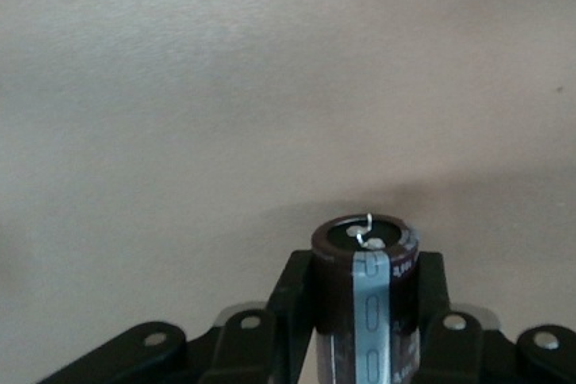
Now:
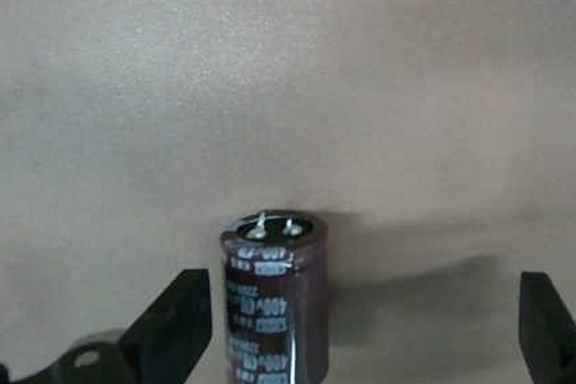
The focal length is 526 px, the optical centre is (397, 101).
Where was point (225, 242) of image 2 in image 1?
moved
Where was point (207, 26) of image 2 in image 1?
[139, 31]
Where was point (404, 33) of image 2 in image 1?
[314, 38]
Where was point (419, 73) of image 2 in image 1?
[328, 74]
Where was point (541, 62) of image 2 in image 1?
[436, 65]
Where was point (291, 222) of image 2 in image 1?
moved
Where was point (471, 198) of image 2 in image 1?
[377, 184]
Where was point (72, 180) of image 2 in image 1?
[28, 166]
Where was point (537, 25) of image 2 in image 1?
[432, 31]
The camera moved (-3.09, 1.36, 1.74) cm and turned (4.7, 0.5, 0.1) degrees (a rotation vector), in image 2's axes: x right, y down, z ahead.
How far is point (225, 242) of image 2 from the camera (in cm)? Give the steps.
In image 1: it moved, so can't triangulate
Depth by eye ≈ 14.8 cm
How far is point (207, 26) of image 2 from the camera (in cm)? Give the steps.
In image 1: (139, 31)
Lens distortion: small
Without the rotation = (139, 31) rotated by (-4.7, -0.5, -0.1) degrees = (135, 75)
Disparity in x = 135 - 207 = -72 px
Pixels from centre = 135 - 397 = -262 px
Depth = (focal length * move right - pixels from centre * move ahead) / disparity = (526 * (-3.09) - (-262) * 1.74) / (-72) = (-1625.34 - (-455.88)) / (-72) = -1169.46 / (-72) = 16.2 cm
